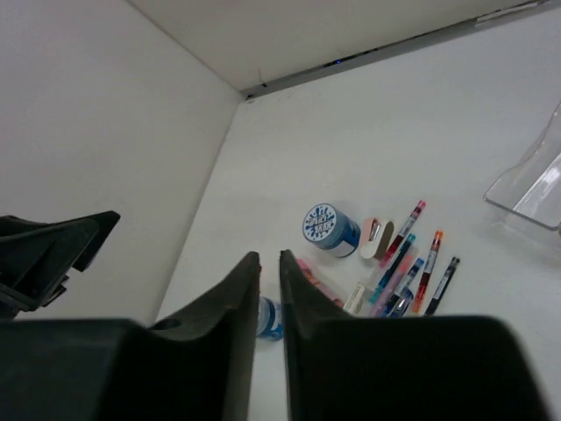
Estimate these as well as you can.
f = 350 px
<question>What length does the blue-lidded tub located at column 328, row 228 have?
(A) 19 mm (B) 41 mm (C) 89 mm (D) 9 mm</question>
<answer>(C)</answer>
